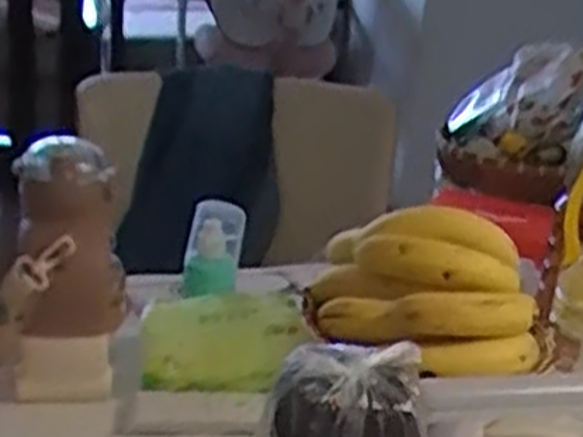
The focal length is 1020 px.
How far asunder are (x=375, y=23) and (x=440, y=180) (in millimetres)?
981

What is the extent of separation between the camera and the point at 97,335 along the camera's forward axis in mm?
759

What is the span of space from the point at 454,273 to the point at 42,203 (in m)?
0.30

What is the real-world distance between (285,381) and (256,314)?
27.4 cm

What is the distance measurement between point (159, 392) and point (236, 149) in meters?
0.55

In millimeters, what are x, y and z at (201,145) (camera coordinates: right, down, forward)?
(-107, -87, 1231)

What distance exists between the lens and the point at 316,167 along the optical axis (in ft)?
4.14

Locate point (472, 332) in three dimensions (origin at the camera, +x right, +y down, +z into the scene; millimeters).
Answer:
(128, 80, 709)

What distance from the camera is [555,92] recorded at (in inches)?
60.79

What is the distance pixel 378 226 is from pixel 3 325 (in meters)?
0.28

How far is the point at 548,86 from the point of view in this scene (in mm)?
1543

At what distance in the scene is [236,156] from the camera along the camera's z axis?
1.27m

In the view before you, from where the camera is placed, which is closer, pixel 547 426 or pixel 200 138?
pixel 547 426

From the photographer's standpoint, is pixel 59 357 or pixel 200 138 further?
pixel 200 138

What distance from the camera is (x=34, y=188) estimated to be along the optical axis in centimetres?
74.6

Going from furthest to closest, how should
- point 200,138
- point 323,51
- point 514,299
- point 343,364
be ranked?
point 323,51 → point 200,138 → point 514,299 → point 343,364

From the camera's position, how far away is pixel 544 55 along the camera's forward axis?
1.56m

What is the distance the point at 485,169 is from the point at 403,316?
810 millimetres

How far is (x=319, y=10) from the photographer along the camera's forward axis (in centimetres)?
218.3

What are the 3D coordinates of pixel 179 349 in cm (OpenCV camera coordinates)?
(-8.5, 9.9, 77.7)

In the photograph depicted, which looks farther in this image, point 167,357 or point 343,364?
point 167,357

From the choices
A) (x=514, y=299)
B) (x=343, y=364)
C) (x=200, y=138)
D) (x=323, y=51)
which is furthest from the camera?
(x=323, y=51)

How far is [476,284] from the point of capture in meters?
0.73
